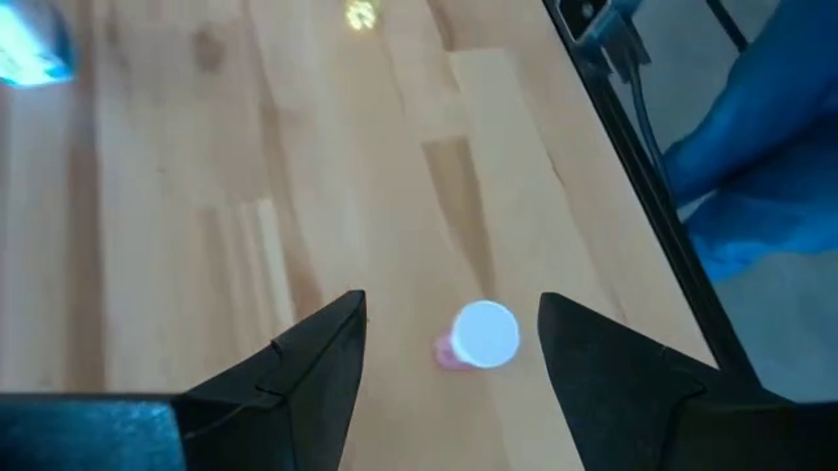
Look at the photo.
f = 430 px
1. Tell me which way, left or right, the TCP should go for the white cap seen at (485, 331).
right
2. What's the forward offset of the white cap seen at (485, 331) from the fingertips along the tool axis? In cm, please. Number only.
5.0
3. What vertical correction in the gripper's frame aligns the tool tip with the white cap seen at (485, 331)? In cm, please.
down 3.7
